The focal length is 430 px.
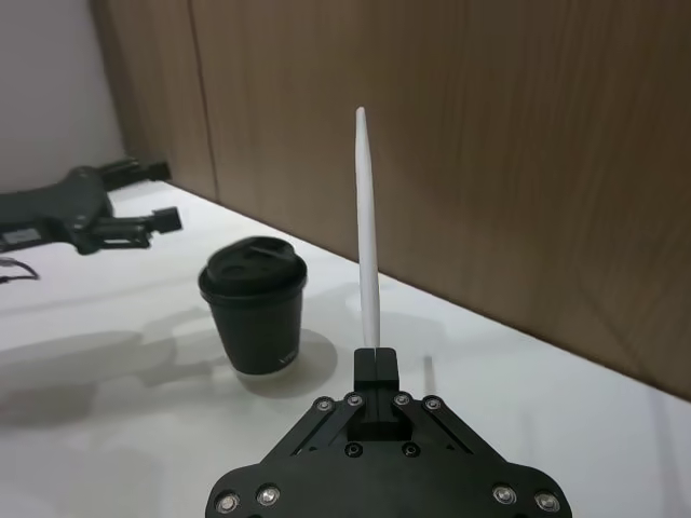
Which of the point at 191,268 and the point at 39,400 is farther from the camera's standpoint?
the point at 191,268

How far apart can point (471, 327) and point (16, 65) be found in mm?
892

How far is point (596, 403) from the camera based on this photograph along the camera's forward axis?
0.349m

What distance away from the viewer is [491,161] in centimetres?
38.9

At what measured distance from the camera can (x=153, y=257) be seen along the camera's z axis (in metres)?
0.575

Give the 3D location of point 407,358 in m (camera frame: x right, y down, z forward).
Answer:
(0.056, 0.093, 0.397)

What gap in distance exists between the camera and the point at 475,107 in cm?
38.0

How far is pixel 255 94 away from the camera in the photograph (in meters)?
0.577

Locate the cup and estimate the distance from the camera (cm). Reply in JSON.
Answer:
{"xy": [257, 314], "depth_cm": 31.8}

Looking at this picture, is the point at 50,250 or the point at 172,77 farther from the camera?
the point at 172,77

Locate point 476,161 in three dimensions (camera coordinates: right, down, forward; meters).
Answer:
(0.121, -0.093, 0.399)

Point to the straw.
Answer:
(368, 249)

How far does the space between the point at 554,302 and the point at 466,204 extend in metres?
0.125

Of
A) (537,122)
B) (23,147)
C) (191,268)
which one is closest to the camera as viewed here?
(537,122)

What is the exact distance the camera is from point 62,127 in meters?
0.836

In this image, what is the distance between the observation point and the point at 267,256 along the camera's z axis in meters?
0.349

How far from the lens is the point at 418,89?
0.412 meters

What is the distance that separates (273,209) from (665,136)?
487 mm

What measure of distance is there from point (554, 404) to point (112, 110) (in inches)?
37.79
